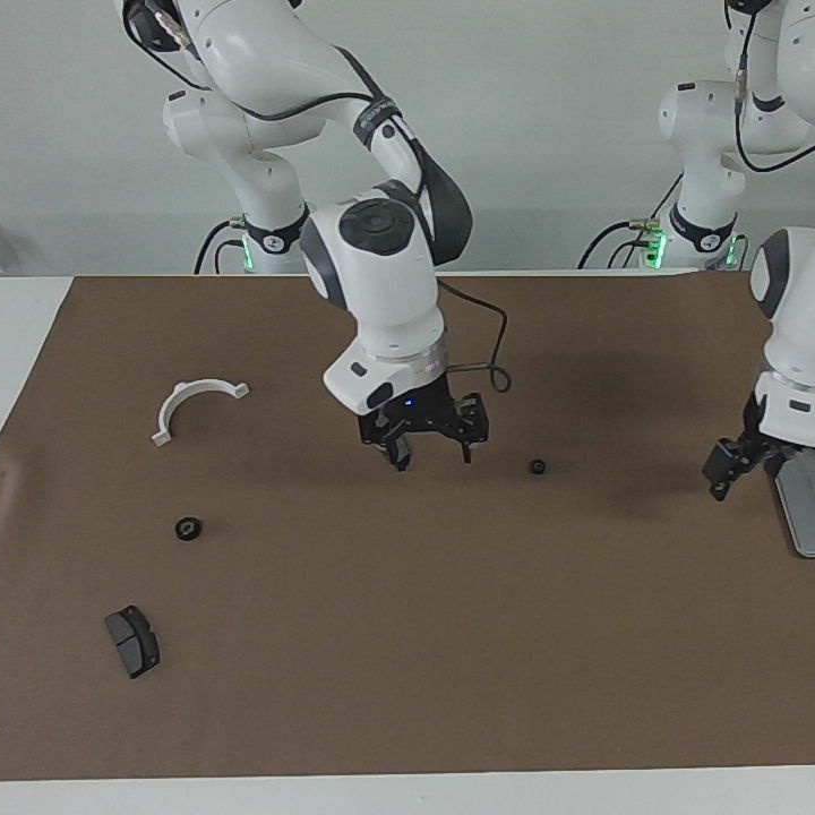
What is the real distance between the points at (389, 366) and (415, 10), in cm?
112.6
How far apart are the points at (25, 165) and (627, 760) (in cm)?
191.1
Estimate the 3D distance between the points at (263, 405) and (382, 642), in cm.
42.0
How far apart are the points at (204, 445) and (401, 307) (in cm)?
53.6
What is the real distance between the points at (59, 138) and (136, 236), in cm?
30.9
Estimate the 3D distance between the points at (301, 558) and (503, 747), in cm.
35.2
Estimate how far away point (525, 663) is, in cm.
84.8
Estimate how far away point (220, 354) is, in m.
1.13
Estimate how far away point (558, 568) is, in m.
0.92
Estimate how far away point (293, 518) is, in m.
0.96
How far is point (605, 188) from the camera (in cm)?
186.8
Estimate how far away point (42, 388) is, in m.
1.08
